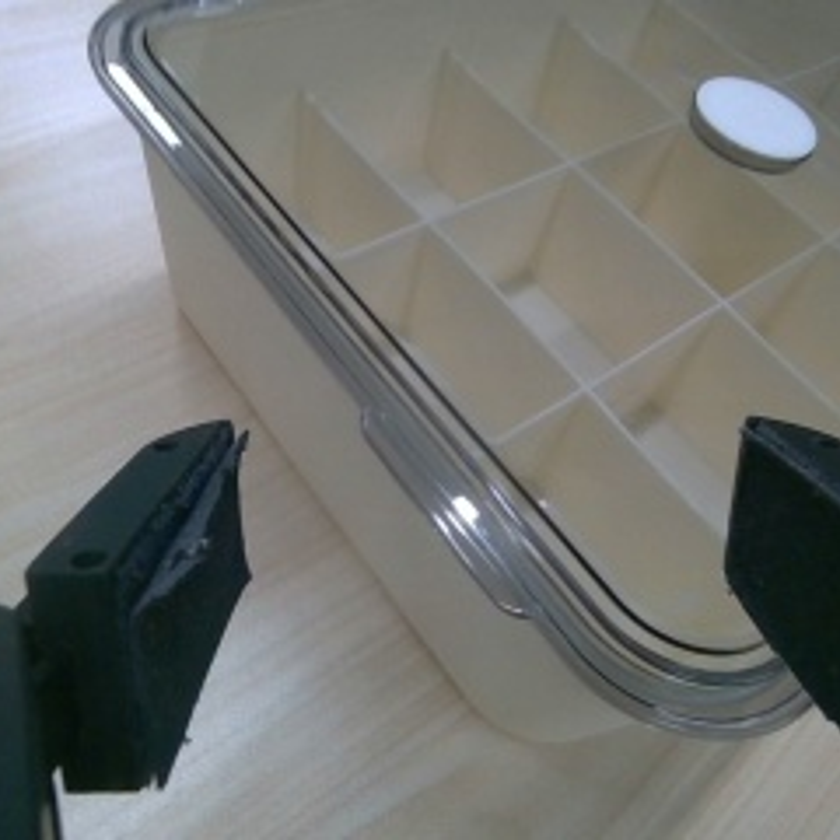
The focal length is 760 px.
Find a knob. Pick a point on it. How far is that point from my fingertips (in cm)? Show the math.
Where the fingertips would meet: pixel (478, 470), depth ≈ 11.4 cm
Knob: pixel (754, 124), depth ≈ 20.6 cm
Forward = object depth − fingertip depth = 20.6 − 11.4 = 9.2 cm
Right of the fingertips ≈ 8.3 cm
Down from the fingertips ≈ -8.8 cm
Straight-line distance = √(forward² + right² + down²) = √(9.2² + 8.3² + (-8.8)²) = 15.2 cm
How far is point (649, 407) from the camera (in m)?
0.244
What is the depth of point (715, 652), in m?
0.116
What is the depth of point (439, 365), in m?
0.230
